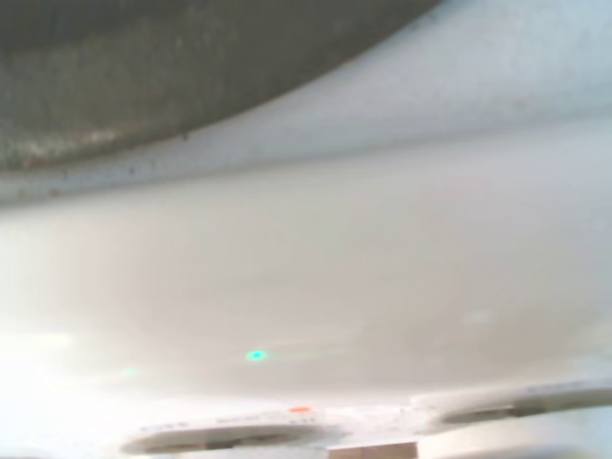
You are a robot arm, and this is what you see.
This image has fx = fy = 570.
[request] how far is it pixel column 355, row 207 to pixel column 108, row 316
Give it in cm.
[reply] It's about 3.4 centimeters.
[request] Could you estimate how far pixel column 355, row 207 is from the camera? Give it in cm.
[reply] Maybe 6.9 centimeters.
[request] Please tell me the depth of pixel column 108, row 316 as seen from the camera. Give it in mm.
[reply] It's 73 millimeters away.
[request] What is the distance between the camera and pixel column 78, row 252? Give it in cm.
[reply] Approximately 7.2 centimeters.
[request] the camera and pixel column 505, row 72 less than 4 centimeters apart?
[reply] no
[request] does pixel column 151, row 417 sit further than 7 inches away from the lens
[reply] no
